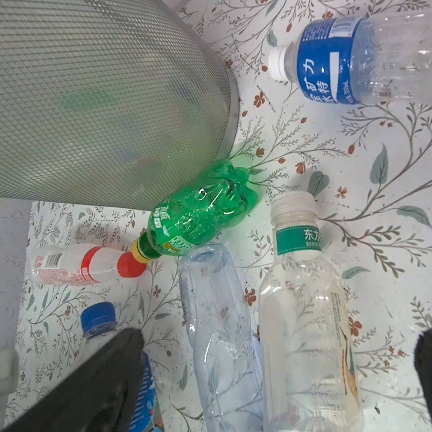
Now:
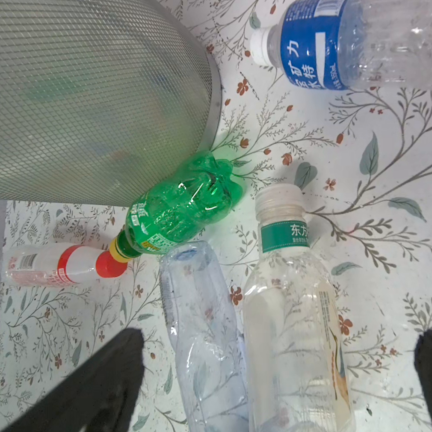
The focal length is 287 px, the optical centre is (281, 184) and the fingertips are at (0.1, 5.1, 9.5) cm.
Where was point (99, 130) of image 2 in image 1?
[129, 139]
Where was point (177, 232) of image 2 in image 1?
[196, 234]
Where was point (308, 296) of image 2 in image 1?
[320, 298]
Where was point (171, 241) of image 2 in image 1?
[190, 243]
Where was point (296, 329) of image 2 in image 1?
[308, 330]
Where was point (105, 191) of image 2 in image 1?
[130, 195]
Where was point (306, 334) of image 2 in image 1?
[317, 334]
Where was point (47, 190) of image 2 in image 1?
[79, 192]
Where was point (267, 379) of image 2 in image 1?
[280, 377]
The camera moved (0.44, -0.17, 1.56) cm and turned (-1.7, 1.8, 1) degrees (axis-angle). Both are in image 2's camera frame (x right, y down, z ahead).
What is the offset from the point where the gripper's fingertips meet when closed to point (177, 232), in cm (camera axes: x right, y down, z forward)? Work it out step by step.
In image 1: (196, 234)
Lens distortion: small
Without the rotation = (196, 234) rotated by (1.7, -1.8, -1) degrees = (187, 227)
Parallax in x = 187 − 177 = 10 px
Pixels from centre = 187 − 281 = -94 px
Depth = (focal length × move right − pixels from centre × move ahead) / parallax = (287 × 0.44 − (-94) × 1.56) / 10 = (126.28 − (-146.64)) / 10 = 272.92 / 10 = 27.3 cm
Right of the camera ≈ -9.9 cm
Down from the camera ≈ 4.2 cm
From the fingertips = (right, down, depth) − fingertips = (-9.9, 4.2, 27.3) − (0.1, 5.1, 9.5) = (-10.0, -0.9, 17.8) cm
Between the fingers? no
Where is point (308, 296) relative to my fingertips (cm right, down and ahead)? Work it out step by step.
In image 1: (320, 298)
Lens distortion: small
Without the rotation = (320, 298) rotated by (1.7, -1.8, -1) degrees = (312, 287)
Parallax in y = 287 − 296 = -9 px, too small to triangulate
Estimated depth ≈ 19.1 cm
Right of the camera ≈ 1.8 cm
Down from the camera ≈ 6.9 cm
From the fingertips = (right, down, depth) − fingertips = (1.8, 6.9, 19.1) − (0.1, 5.1, 9.5) = (1.7, 1.8, 9.6) cm
Between the fingers? no
